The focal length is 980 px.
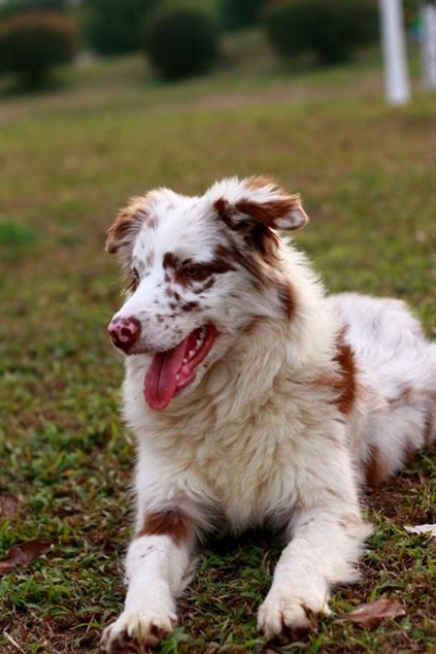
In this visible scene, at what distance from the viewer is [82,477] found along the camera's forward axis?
502cm

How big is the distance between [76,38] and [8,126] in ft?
38.3

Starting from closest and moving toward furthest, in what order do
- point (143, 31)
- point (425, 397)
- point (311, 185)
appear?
point (425, 397) < point (311, 185) < point (143, 31)

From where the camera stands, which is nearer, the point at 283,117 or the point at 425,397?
the point at 425,397

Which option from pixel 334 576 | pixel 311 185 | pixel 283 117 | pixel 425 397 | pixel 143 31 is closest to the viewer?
pixel 334 576

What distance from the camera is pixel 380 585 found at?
135 inches

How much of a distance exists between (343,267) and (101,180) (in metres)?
6.45

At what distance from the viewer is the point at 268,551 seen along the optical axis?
3.84 m

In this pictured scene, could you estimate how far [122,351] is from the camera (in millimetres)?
3650

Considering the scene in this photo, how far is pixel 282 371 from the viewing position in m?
3.91

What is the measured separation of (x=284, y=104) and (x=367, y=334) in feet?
52.1

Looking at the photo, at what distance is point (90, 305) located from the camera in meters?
8.14

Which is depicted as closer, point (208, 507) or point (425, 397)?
point (208, 507)

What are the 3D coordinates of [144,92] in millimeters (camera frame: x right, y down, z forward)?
(-2085, -6682, 27811)

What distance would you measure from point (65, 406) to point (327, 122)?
442 inches

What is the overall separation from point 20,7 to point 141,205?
1549 inches

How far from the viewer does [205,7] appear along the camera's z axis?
40.4 metres

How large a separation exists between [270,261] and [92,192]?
9.24m

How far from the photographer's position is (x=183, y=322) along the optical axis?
12.2 ft

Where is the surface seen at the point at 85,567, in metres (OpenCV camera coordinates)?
(-0.55, 1.00, 4.07)

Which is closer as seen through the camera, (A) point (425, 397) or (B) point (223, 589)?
(B) point (223, 589)

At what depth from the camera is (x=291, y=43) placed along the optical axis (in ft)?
95.8

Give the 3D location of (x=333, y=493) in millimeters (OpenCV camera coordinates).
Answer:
(448, 647, 3787)
